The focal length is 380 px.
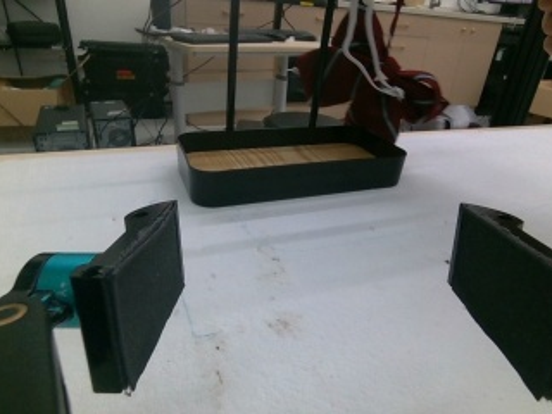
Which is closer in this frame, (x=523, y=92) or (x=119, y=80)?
(x=523, y=92)

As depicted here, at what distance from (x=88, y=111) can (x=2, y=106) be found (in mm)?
832

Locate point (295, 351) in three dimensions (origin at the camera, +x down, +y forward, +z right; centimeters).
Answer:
(6.9, 18.0, 1.0)

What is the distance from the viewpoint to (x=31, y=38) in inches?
94.06

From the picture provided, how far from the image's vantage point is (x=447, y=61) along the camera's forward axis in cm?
269.4

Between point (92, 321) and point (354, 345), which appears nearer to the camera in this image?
point (92, 321)

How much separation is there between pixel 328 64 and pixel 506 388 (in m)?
0.311

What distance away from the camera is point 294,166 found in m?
0.303

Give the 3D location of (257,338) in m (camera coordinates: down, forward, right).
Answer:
(0.065, 0.185, -0.009)

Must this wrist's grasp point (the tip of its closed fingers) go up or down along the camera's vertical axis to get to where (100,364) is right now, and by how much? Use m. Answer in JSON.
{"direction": "down", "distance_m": 0.021}

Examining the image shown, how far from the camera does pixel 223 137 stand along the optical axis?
378 mm

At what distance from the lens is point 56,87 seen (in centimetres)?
212.1

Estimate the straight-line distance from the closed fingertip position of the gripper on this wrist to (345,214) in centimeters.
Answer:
19.3

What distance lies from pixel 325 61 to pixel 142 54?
95.59 inches

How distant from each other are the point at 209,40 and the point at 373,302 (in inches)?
55.89

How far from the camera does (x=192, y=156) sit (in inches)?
14.17

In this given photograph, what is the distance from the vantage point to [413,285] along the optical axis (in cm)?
22.8

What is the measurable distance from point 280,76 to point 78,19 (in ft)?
5.267

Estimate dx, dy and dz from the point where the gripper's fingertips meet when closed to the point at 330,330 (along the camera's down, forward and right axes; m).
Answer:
(0.056, 0.080, 0.017)

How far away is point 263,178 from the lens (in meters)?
0.299

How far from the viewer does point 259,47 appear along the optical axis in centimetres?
144.0

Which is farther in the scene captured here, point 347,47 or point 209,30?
point 209,30

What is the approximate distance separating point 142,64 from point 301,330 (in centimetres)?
265.7

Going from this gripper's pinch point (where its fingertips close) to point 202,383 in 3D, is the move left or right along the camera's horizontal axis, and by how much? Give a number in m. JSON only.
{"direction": "left", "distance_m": 0.042}

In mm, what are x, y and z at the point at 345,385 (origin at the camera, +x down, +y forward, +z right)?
(79, 165, 31)

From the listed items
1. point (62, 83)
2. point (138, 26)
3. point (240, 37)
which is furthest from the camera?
point (138, 26)

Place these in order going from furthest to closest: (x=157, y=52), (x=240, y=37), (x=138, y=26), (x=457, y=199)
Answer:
1. (x=138, y=26)
2. (x=157, y=52)
3. (x=240, y=37)
4. (x=457, y=199)
